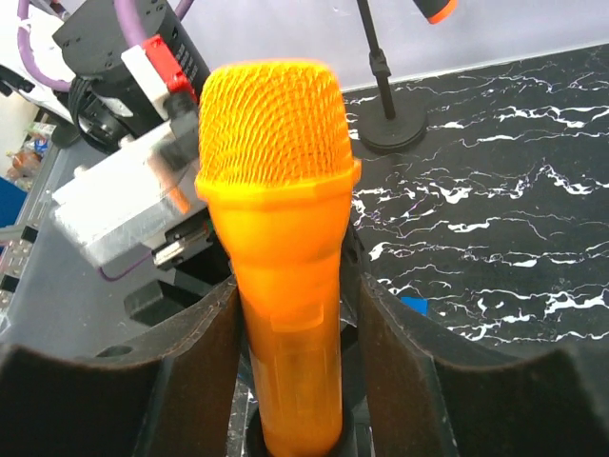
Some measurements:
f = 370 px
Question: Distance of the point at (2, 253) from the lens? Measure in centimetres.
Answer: 79.3 cm

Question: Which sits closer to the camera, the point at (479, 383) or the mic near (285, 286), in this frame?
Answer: The point at (479, 383)

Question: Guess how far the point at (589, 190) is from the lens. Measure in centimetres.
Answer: 48.0 cm

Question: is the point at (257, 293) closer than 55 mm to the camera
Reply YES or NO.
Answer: NO

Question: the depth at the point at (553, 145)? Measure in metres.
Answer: 0.520 m

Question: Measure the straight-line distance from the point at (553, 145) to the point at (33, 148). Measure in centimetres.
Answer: 263.6 cm

